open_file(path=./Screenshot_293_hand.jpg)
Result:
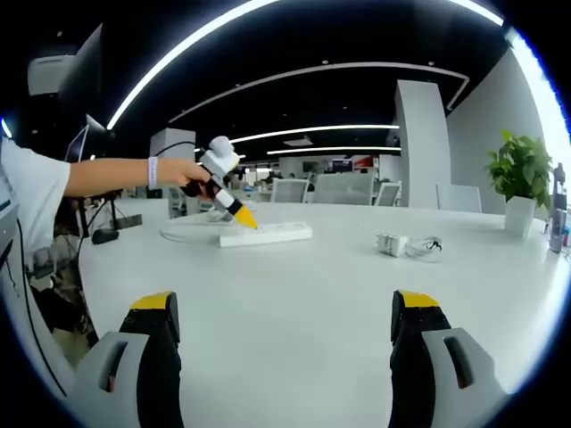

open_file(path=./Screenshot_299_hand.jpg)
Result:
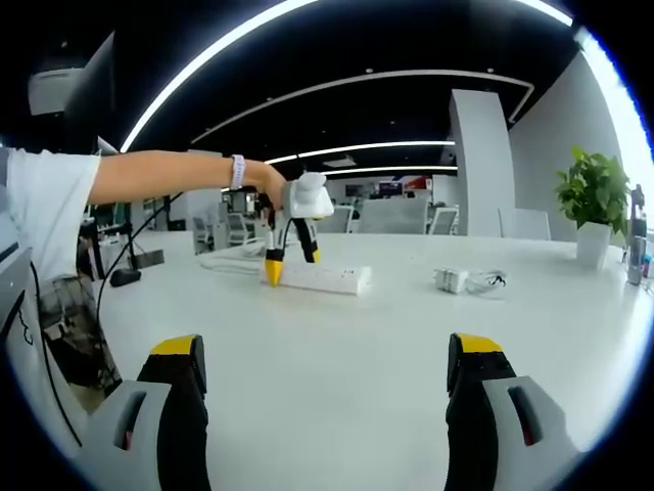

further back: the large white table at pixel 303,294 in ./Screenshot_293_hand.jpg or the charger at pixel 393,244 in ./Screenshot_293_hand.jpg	charger
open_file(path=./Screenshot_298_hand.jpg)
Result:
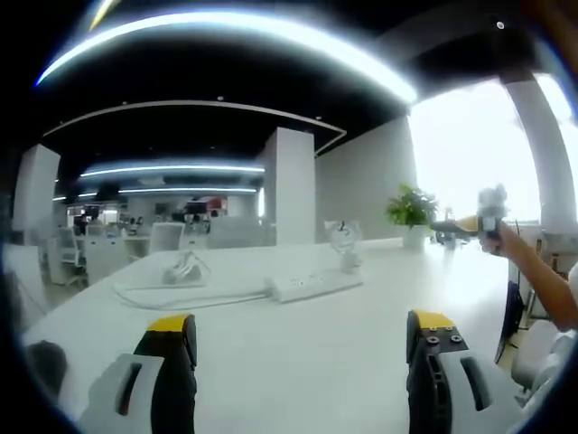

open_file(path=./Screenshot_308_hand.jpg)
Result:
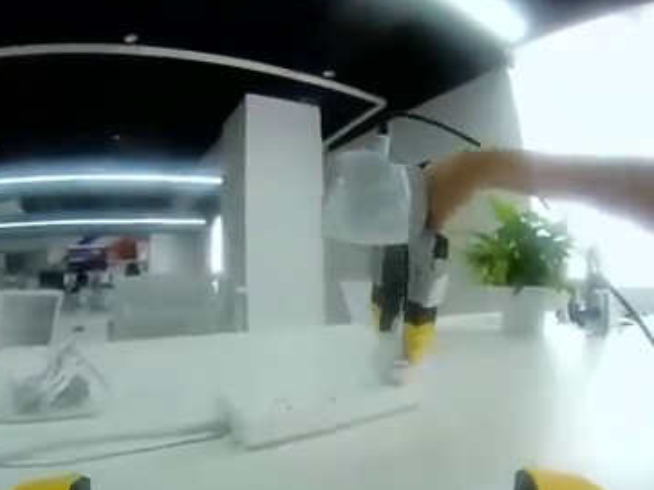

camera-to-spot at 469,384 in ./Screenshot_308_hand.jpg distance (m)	0.42
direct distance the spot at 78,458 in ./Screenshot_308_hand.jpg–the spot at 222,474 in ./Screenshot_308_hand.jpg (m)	0.12
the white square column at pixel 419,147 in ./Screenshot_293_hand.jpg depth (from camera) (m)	2.04
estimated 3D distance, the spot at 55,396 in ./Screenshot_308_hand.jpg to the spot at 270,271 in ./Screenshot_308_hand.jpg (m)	2.74
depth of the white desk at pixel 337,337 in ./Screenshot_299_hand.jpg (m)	0.22
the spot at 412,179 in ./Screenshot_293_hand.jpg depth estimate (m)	2.17
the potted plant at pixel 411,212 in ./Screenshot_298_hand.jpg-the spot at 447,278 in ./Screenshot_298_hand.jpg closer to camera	spot at 447,278 in ./Screenshot_298_hand.jpg
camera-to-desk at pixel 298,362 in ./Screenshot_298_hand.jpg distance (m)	0.15
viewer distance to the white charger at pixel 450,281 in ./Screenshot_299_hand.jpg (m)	0.30
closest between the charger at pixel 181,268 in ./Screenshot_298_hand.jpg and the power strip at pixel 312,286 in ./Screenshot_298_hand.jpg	power strip
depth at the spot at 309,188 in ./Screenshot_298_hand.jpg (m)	3.22
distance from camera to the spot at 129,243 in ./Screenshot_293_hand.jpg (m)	0.35
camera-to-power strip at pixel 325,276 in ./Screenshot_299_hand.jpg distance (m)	0.36
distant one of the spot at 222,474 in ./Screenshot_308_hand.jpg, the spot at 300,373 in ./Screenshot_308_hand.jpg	spot at 300,373 in ./Screenshot_308_hand.jpg
